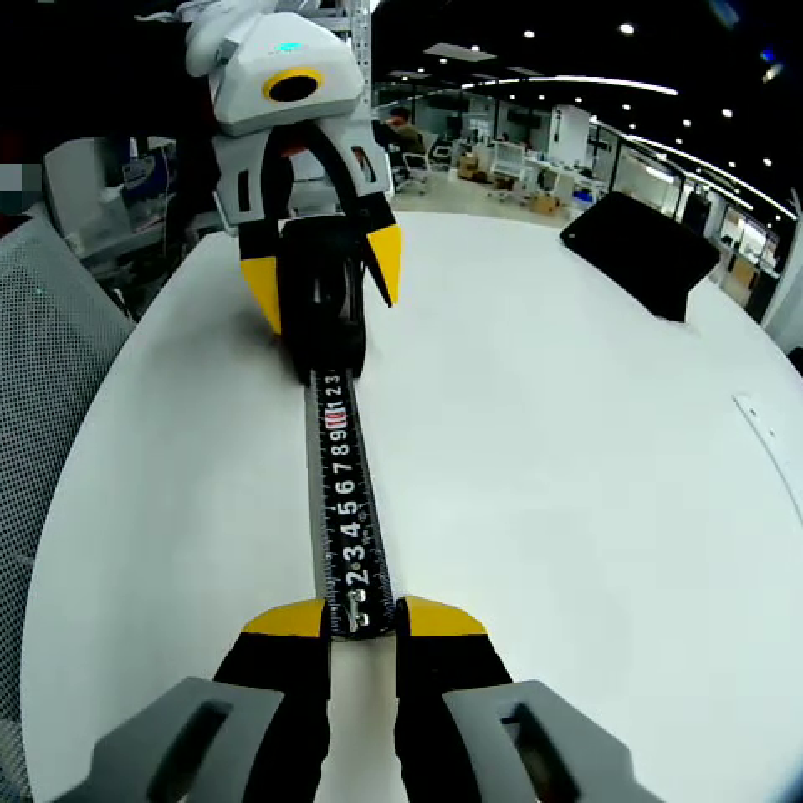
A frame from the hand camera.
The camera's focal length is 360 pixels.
| breadth of the black tape measure at [358, 594] | 2.3 cm |
| distance from camera to the black tape measure at [358, 594] | 11.5 cm |
